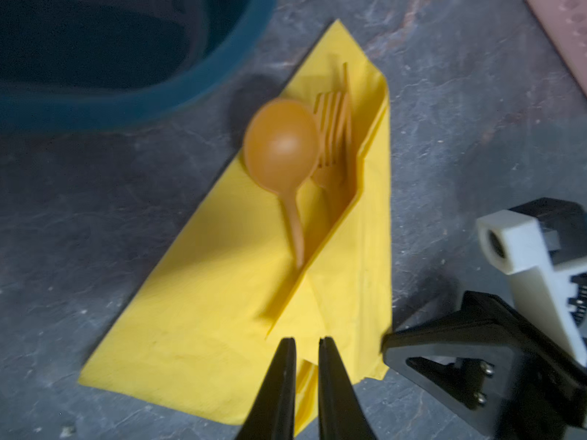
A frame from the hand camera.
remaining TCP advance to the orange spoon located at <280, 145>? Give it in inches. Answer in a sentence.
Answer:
The axial distance from the jaws to the orange spoon located at <280, 145> is 2.3 inches.
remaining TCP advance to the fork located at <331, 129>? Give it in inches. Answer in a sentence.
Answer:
The axial distance from the jaws to the fork located at <331, 129> is 3.0 inches.
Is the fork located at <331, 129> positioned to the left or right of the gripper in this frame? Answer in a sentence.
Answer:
To center on the fork located at <331, 129>, the arm must translate right.
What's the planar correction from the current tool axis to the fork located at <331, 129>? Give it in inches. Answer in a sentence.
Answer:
To line the gripper up with the fork located at <331, 129> in its own frame, it should move 0.6 inches right and 2.6 inches up.
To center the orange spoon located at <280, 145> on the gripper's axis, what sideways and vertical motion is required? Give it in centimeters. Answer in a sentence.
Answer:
To line the gripper up with the orange spoon located at <280, 145> in its own frame, it should move 1.1 centimeters left and 6.2 centimeters up.
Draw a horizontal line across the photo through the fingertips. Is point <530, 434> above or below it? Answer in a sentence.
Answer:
In the photo, point <530, 434> is below the fingertips.
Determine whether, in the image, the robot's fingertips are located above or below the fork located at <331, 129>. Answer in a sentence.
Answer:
The robot's fingertips appear below the fork located at <331, 129> in the image.
